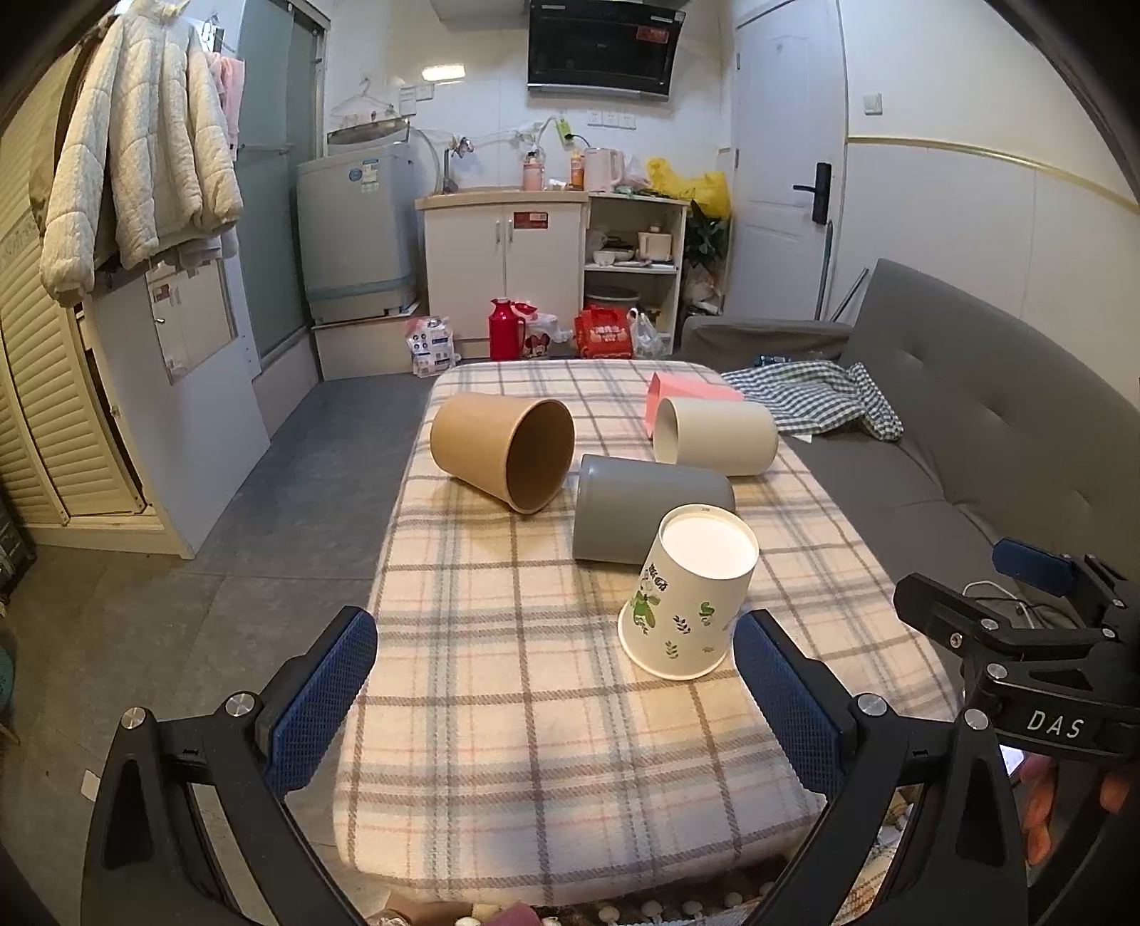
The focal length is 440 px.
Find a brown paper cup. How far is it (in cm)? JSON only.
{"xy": [506, 449], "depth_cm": 29.1}
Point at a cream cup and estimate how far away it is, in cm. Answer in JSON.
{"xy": [716, 436], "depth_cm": 34.2}
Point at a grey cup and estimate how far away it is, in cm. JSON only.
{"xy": [645, 509], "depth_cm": 25.8}
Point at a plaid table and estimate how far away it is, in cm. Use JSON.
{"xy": [541, 712], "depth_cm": 21.1}
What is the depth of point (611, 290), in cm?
197.6
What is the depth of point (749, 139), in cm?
146.3
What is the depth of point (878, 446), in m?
0.84
